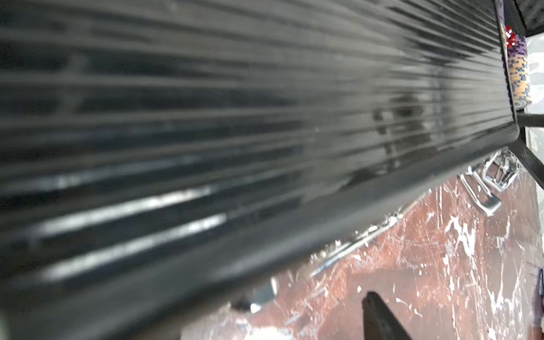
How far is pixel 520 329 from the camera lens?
1.394ft

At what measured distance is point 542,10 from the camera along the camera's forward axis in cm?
39.9

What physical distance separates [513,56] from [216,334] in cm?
52.4

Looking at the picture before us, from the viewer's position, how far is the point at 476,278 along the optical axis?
1.053ft

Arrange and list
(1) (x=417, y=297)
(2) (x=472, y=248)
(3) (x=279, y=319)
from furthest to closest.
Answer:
(2) (x=472, y=248) > (1) (x=417, y=297) > (3) (x=279, y=319)

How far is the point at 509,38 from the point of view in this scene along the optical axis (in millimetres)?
400

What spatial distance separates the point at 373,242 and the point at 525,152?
15.4 cm

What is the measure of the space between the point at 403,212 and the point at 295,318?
0.398ft

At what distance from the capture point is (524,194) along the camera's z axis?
52.9 cm

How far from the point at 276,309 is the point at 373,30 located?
0.118 m

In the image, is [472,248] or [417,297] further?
[472,248]

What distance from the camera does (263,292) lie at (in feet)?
0.454

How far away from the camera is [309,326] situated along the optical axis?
0.509 ft

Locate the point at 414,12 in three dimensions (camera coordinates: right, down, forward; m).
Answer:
(0.056, -0.058, 0.108)

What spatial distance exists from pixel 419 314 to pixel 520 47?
416 mm

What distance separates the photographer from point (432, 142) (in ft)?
0.355

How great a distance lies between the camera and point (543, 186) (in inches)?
9.23

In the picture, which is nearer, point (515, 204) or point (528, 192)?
point (515, 204)

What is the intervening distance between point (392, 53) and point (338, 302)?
130mm

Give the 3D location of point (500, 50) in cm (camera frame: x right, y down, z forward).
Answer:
(16.6, -8.1, 19.7)

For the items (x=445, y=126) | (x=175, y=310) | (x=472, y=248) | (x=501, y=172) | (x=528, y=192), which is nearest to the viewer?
(x=175, y=310)

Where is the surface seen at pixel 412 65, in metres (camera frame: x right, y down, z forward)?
(0.052, -0.036, 0.103)
